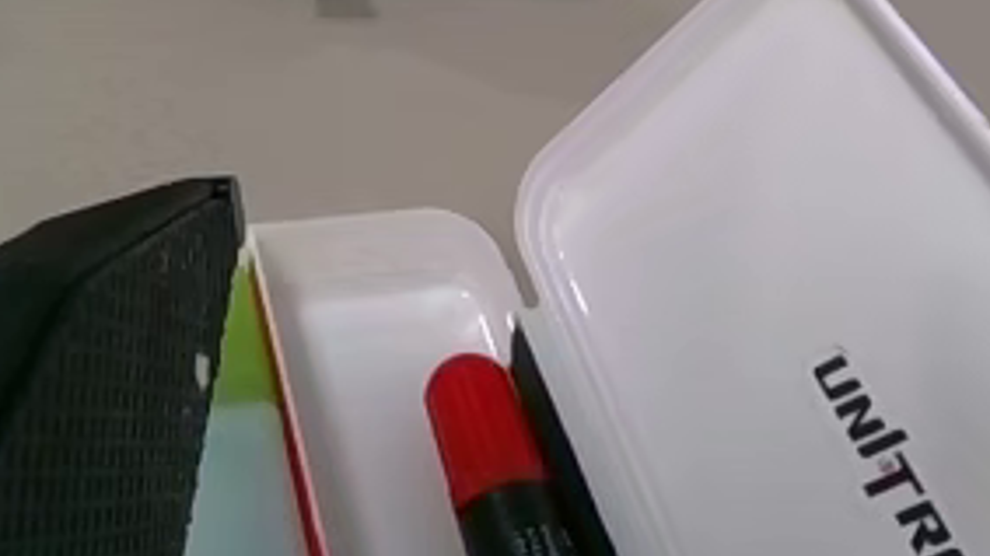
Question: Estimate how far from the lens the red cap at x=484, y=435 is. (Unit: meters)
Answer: Around 0.242 meters.

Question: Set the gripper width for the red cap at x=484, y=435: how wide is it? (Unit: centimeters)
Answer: Around 1.6 centimeters.

